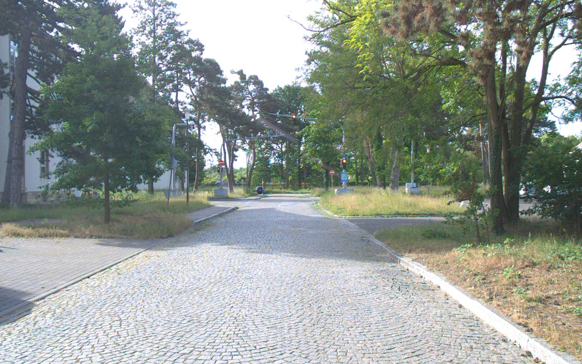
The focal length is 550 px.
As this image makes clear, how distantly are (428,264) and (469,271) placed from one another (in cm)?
172

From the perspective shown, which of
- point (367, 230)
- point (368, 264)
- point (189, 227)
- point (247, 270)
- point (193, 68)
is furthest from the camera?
point (193, 68)

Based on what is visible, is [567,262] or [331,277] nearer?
[567,262]

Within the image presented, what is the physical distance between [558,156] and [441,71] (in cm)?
490

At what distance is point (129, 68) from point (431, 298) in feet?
48.8

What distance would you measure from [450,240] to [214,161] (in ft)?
182

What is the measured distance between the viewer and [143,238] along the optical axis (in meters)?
17.1

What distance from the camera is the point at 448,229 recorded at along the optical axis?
600 inches

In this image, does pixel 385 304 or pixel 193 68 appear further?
pixel 193 68

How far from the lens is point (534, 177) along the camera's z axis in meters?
13.1

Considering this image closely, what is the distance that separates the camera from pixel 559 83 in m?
16.2

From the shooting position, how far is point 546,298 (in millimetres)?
6314

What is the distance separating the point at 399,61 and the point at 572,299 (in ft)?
32.4

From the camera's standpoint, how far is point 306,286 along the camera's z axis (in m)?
8.31

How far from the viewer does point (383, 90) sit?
56.7 ft

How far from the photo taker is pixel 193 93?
68873 mm

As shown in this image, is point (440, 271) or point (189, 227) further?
point (189, 227)

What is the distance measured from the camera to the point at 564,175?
13.2 m

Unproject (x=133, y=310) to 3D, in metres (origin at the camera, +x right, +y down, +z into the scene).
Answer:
(-2.01, 1.56, 6.99)

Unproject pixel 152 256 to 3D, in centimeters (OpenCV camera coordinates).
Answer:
(-321, 164, 1273)

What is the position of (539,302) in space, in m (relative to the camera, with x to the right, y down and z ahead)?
(2.84, 1.31, 6.23)

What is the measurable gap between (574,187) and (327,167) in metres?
64.0

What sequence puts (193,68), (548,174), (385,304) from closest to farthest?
(385,304) → (548,174) → (193,68)
